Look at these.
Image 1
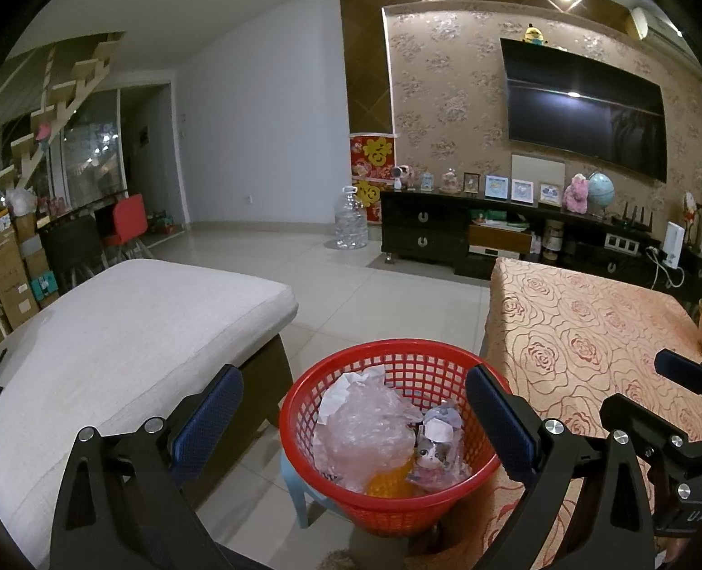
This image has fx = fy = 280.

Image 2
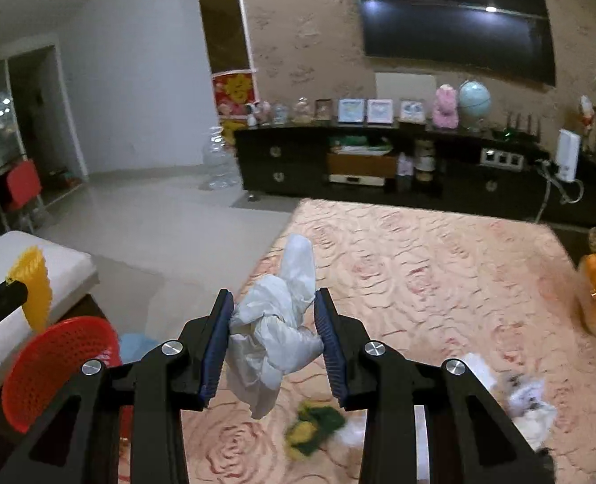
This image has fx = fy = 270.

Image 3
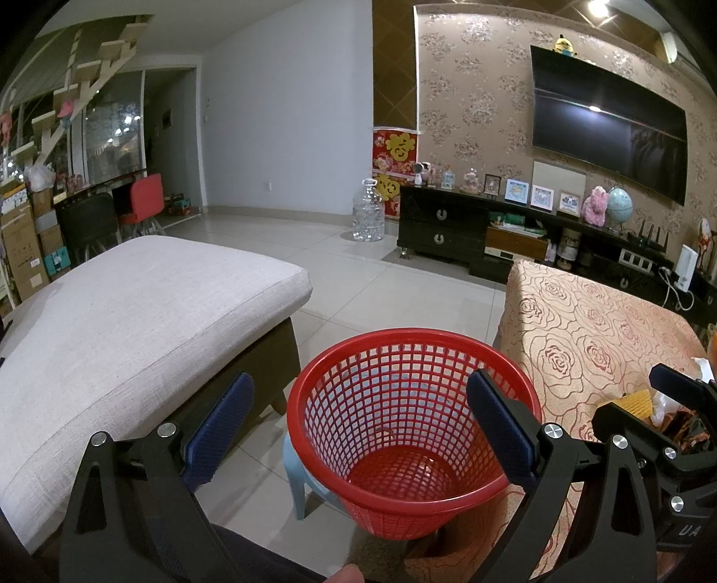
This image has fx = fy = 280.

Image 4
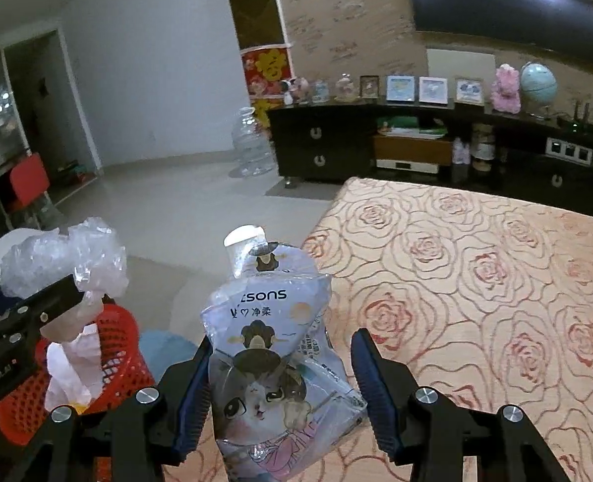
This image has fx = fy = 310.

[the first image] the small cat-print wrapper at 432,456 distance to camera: 0.22 m
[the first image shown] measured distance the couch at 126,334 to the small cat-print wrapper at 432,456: 0.53 m
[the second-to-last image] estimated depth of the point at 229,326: 0.39 m
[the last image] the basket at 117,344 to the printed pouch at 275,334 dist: 0.33 m
